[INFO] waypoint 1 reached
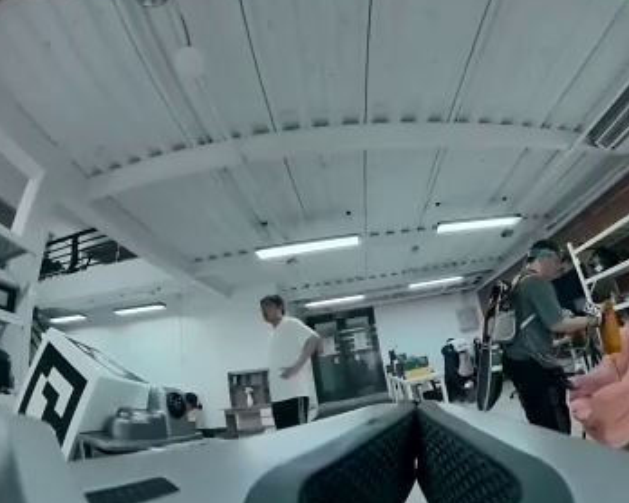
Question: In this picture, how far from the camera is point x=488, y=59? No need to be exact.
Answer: approx. 1.5 m

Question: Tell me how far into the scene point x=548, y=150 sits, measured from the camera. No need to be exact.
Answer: approx. 2.2 m

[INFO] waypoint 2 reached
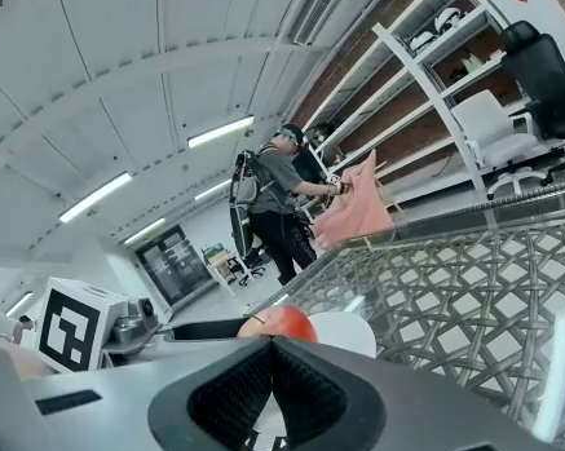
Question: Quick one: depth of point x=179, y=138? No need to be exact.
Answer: approx. 3.0 m

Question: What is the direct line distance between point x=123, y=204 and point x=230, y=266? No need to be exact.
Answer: approx. 2.9 m

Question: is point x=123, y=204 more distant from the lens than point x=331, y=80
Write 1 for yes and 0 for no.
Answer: 1

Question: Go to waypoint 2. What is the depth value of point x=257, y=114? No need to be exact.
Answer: approx. 3.8 m

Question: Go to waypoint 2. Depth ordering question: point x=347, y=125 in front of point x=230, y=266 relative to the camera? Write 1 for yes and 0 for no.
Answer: 1

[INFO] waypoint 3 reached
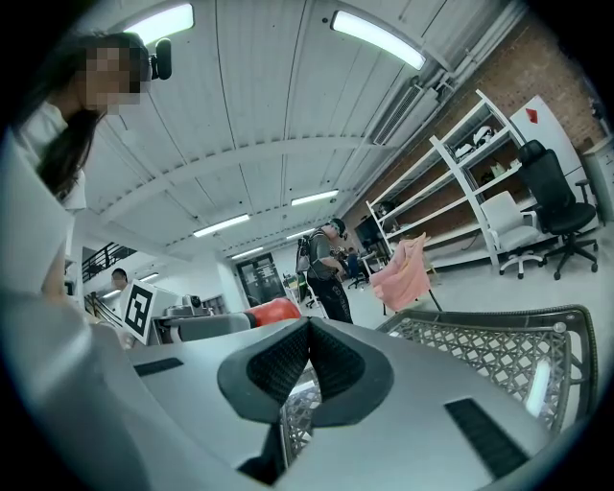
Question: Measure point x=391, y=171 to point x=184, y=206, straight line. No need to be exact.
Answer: approx. 4.6 m

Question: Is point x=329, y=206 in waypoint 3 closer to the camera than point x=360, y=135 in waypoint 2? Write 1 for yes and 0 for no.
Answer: 0

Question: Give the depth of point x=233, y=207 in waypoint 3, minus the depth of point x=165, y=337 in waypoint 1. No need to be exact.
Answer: -2.2 m

